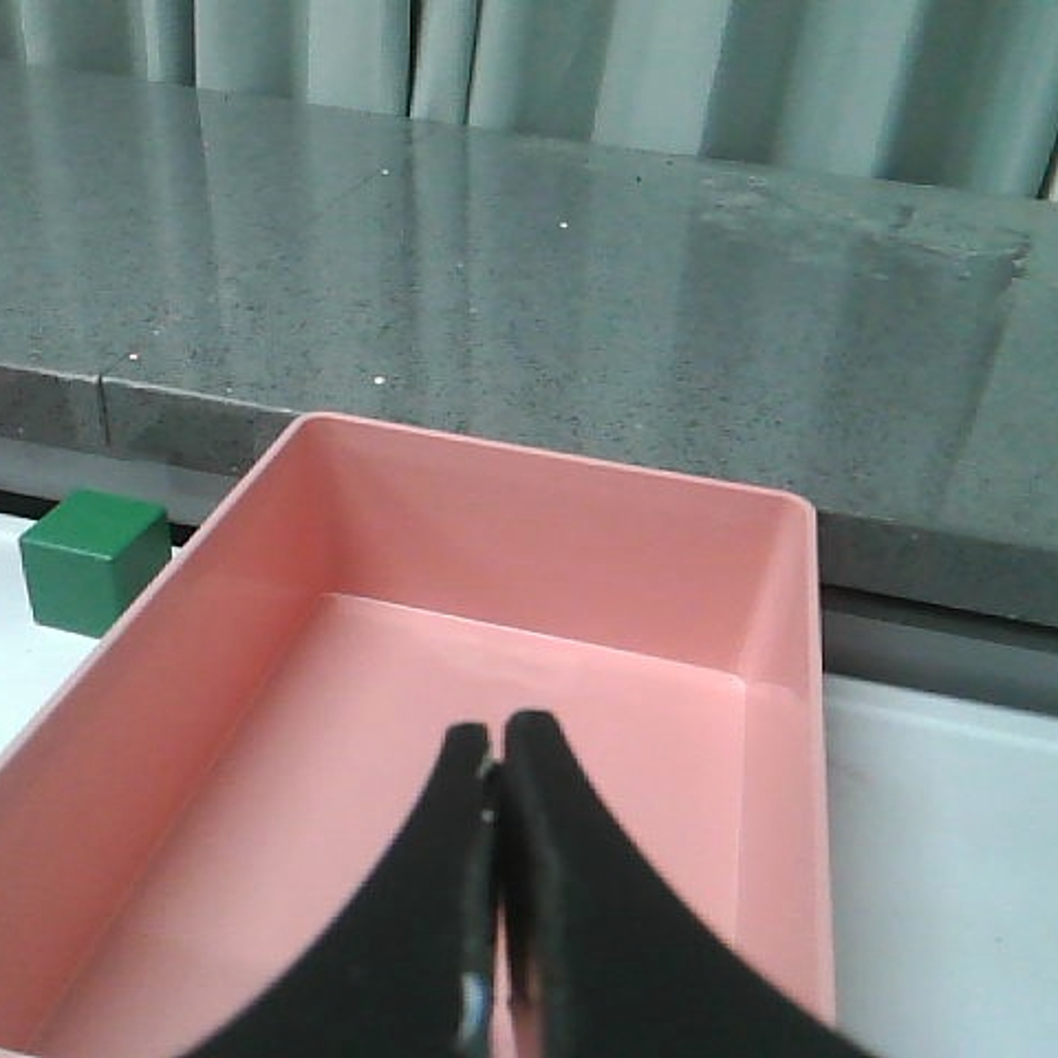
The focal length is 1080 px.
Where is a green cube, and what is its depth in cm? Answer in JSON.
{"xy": [100, 545], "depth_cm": 50.0}
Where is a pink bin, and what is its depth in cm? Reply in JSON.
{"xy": [395, 583], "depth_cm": 54.4}
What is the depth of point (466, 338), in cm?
62.4
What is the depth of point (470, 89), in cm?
107.5
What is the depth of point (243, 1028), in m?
0.064
